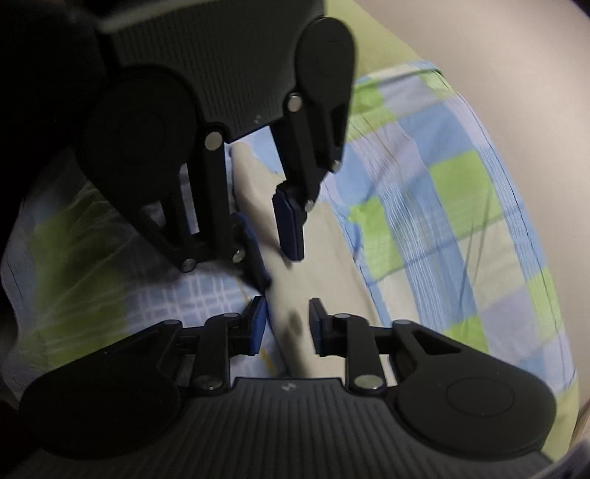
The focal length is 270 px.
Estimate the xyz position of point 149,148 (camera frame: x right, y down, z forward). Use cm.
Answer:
(-4.4, -2.8, 7.7)

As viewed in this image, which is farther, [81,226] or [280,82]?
[81,226]

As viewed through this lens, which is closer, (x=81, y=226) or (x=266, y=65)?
(x=266, y=65)

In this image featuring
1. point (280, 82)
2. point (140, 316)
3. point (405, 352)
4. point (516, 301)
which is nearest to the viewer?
point (405, 352)

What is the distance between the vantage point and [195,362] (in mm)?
64

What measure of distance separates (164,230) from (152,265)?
0.040 meters

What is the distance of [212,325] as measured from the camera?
87 mm

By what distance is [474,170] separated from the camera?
20.66 inches

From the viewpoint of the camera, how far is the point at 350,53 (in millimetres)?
103

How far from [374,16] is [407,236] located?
1.146m

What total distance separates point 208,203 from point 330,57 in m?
0.082

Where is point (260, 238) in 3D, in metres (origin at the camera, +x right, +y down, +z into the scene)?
(-0.018, 0.001, 0.185)

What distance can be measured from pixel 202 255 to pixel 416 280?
0.530 m

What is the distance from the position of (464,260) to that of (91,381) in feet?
2.117

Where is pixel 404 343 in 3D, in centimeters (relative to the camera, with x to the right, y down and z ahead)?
(3.5, 3.1, 7.2)

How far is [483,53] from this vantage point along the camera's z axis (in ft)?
2.333

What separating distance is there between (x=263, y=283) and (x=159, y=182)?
0.098 m

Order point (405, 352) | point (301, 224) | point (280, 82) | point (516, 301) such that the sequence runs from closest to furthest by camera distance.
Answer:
point (405, 352), point (280, 82), point (301, 224), point (516, 301)

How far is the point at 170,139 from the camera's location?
81 millimetres

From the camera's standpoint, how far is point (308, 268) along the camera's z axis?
0.745 feet

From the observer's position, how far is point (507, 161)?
658 mm

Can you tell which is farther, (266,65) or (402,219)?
(402,219)

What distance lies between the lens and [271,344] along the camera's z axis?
15.4cm
